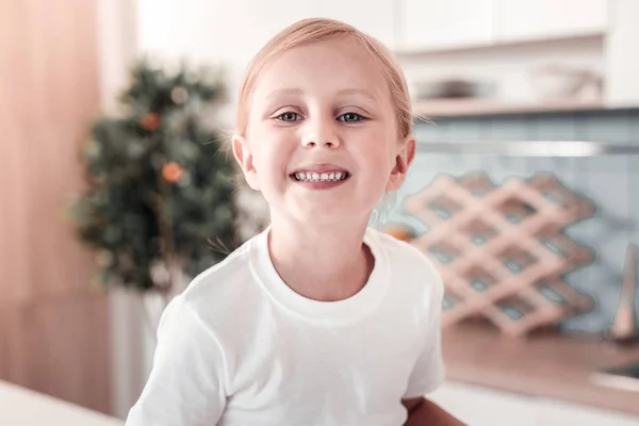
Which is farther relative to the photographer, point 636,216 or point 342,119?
point 636,216

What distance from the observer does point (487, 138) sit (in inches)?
98.3

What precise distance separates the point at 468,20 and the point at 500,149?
435 mm

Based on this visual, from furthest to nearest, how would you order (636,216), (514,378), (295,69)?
(636,216)
(514,378)
(295,69)

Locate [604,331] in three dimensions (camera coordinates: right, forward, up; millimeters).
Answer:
(807, 2299, -336)

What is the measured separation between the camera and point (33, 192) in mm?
3014

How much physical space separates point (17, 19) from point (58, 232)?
0.80 metres

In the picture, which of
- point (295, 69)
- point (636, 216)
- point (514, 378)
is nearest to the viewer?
point (295, 69)

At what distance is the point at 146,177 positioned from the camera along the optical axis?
9.59 feet

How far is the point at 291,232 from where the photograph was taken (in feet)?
2.08

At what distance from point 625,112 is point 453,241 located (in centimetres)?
60

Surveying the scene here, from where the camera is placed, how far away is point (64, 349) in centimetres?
317

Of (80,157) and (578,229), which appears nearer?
(578,229)

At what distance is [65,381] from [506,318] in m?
1.79

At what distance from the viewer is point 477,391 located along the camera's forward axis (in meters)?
1.94

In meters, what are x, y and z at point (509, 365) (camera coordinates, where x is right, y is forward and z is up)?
(0.46, 1.96, -0.37)

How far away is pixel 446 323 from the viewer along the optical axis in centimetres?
237

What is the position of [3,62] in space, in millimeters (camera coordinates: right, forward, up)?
(-1121, 2883, 535)

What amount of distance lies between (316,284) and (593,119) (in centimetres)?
184

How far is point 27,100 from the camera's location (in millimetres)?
2969

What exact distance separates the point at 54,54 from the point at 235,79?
2.48ft

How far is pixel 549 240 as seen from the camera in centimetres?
231
